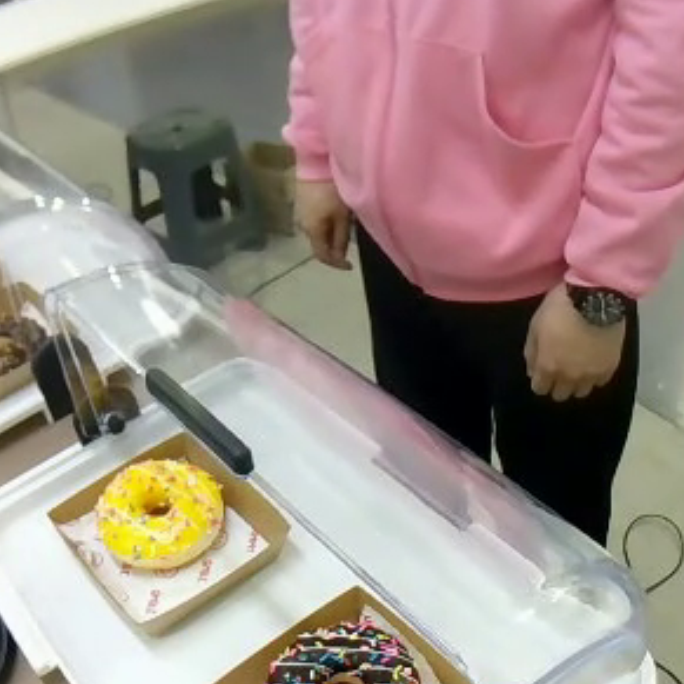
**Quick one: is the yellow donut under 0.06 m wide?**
No

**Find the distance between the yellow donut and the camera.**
0.629 m.

